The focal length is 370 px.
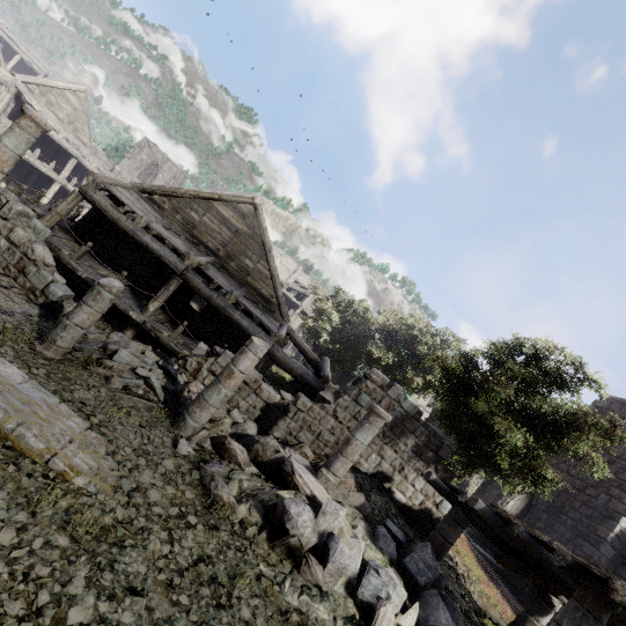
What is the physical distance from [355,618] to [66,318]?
26.6 feet

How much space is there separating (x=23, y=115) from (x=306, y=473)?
9.83 m

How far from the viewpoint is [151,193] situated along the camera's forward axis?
50.4ft

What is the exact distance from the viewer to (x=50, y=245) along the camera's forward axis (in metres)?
11.8

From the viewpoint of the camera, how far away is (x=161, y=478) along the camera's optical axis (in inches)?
249

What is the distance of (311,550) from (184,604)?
8.87 ft

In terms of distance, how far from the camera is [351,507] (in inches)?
332

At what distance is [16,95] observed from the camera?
22334 millimetres

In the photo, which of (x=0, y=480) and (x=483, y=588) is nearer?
(x=0, y=480)

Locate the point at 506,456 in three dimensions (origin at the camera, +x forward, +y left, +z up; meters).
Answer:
(10.68, -5.45, -4.10)

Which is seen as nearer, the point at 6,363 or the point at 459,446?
the point at 6,363

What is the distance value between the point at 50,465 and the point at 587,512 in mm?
19511

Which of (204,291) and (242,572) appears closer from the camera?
(242,572)

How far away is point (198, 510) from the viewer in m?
6.15

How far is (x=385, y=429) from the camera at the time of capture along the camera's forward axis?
11.9m

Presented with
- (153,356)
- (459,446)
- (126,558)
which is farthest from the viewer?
(459,446)

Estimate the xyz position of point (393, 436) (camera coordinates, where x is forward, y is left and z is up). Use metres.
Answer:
(11.99, -2.59, -4.03)

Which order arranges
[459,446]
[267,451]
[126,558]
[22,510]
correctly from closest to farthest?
[22,510], [126,558], [267,451], [459,446]

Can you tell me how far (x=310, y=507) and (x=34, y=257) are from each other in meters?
10.0

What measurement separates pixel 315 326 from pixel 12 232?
1913 centimetres

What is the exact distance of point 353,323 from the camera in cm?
2761

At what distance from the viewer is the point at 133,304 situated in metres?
12.8

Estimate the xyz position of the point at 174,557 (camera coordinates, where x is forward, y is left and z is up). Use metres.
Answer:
(4.97, 1.97, -3.45)
